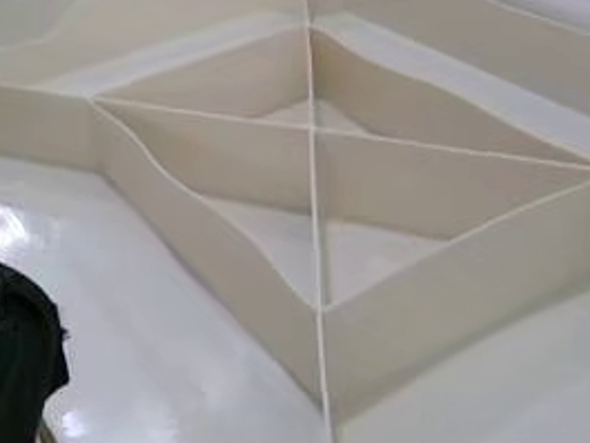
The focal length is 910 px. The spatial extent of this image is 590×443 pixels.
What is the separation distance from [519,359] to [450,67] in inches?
7.17

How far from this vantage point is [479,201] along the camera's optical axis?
0.279 meters

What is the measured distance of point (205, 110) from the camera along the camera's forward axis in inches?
14.56

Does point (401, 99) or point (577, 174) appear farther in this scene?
point (401, 99)

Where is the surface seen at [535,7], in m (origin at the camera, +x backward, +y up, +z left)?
(-0.369, 0.087, -0.097)

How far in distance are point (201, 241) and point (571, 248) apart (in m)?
0.109

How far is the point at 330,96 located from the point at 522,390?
0.179m

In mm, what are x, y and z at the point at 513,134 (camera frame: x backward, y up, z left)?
(-309, 29, -74)

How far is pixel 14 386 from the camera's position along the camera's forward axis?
90 millimetres

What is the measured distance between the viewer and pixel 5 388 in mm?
87

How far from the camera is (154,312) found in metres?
0.265

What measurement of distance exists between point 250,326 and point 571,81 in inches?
6.84

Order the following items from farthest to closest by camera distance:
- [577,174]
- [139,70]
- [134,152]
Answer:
1. [139,70]
2. [134,152]
3. [577,174]

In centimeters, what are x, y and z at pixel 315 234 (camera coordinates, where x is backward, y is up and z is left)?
(-27.3, -0.4, -0.6)

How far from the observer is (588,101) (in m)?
0.343

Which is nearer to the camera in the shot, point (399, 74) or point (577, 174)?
point (577, 174)

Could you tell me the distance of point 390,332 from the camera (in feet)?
0.768

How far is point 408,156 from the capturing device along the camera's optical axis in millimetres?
286

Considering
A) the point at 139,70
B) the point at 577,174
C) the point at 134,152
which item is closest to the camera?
the point at 577,174

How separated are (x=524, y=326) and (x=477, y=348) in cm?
1.6

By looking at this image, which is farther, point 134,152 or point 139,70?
point 139,70

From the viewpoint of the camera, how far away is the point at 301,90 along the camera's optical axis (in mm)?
379

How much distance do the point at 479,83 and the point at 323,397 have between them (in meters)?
0.195
